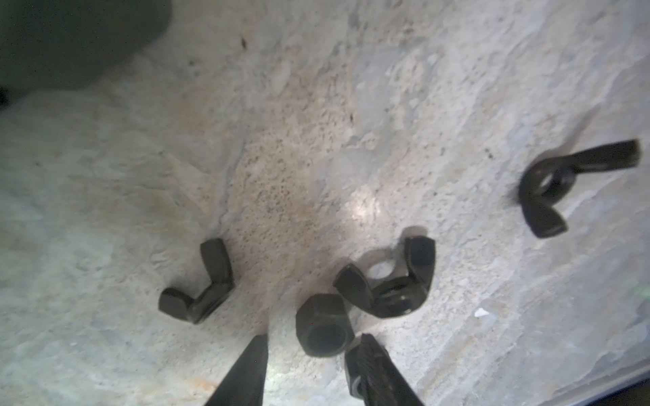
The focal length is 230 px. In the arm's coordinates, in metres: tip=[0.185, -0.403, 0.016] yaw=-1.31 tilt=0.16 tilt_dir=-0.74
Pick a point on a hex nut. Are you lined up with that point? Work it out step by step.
Hex nut: pixel (323, 327)
Where the gripper would land: (316, 341)
Gap right in the picture: about 0.002 m
Gap up in the picture: about 0.014 m
Picture right, in the arm's axes = (cos(yaw), sin(yaw)) = (cos(-1.31), sin(-1.31)) = (0.258, -0.966)
Picture up, in the arm's axes = (-sin(yaw), cos(yaw)) = (0.966, 0.258)
Move = gap right * picture right + gap up * picture up = 0.002 * (0.258, -0.966) + 0.014 * (0.966, 0.258) = (0.014, 0.002) m
Target = tip + move = (0.185, -0.403) + (0.014, 0.002) = (0.199, -0.401) m
Distance to move = sqrt(0.014^2 + 0.002^2) = 0.014 m
Lined up (within 0.02 m)? 0.014 < 0.02, so yes
